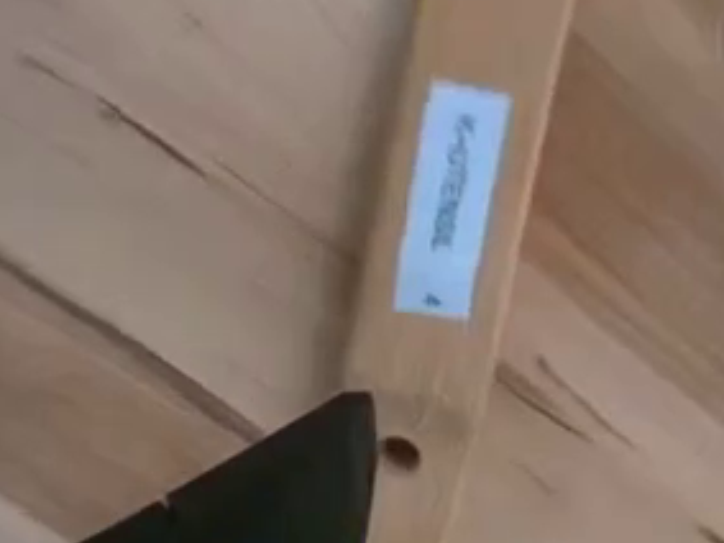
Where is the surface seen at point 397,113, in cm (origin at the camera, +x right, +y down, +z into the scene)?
(0.6, -2.5, 13.5)

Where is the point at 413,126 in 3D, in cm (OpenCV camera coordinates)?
(0.9, -2.3, 13.4)

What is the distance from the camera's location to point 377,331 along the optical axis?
0.143m

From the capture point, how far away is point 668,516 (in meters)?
0.150

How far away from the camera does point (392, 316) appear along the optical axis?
141 mm

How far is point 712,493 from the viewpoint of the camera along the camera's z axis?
0.147 metres

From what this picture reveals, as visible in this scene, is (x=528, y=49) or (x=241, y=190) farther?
(x=241, y=190)

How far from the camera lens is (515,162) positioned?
0.430 ft

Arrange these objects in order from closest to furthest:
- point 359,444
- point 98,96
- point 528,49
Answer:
1. point 359,444
2. point 528,49
3. point 98,96

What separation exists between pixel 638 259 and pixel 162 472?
0.323 ft

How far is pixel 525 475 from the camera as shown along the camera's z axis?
154mm

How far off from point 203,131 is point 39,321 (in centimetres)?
4.8

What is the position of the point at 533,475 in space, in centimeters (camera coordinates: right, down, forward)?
(3.2, 3.8, 15.3)

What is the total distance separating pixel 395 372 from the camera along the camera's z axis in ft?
0.474

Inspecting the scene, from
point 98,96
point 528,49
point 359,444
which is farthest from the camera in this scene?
point 98,96

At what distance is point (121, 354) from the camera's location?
0.534 ft

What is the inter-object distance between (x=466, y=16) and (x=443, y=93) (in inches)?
0.49

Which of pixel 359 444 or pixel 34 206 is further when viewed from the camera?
pixel 34 206

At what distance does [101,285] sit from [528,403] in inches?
3.09

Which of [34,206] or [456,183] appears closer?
[456,183]

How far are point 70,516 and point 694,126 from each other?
13.9cm

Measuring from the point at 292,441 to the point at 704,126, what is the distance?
0.273 feet

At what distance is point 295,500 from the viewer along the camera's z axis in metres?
0.082
